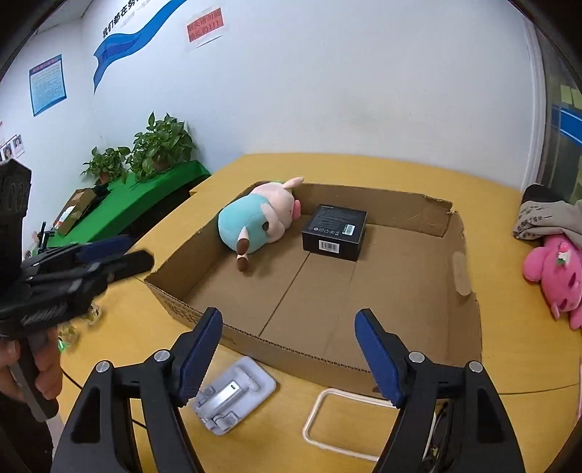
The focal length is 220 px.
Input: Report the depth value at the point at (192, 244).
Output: 0.370m.
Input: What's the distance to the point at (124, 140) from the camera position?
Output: 1.358m.
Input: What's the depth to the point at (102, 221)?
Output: 0.806m.
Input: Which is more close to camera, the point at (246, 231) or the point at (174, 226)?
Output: The point at (246, 231).
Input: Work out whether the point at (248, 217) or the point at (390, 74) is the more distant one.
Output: The point at (390, 74).
